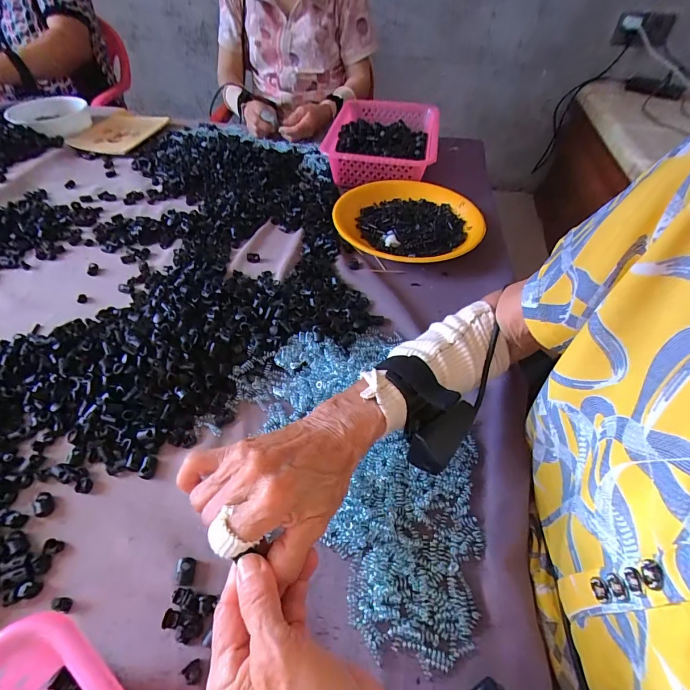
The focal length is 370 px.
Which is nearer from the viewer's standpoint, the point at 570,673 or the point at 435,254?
the point at 570,673

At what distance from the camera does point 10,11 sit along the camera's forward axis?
100.8cm

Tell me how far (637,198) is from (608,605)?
0.256 m

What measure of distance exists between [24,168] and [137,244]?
380mm

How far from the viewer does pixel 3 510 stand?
334 mm

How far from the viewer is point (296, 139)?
88.9 centimetres

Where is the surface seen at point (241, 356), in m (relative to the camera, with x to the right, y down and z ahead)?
(-0.122, 0.013, 0.441)

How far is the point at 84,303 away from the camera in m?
0.526

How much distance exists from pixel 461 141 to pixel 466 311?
72.6 cm

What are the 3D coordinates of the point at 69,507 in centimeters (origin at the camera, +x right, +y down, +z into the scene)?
(-25.6, 15.1, 34.7)

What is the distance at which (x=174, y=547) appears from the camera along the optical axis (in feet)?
1.072

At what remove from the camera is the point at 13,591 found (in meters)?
0.300

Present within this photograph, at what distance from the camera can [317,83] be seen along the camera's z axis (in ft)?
3.250

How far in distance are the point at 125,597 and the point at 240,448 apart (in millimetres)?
188

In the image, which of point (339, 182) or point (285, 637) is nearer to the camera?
point (285, 637)

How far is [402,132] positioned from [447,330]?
645 mm

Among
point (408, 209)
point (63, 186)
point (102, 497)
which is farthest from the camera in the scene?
point (63, 186)

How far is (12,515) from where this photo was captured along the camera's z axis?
0.335m

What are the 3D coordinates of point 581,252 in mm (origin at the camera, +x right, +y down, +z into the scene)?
(162, -63, 251)

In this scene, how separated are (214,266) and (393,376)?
14.82 inches

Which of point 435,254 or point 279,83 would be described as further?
point 279,83

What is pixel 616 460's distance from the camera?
0.743 feet

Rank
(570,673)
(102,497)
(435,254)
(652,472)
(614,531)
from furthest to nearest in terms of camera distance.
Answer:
(435,254), (102,497), (570,673), (614,531), (652,472)
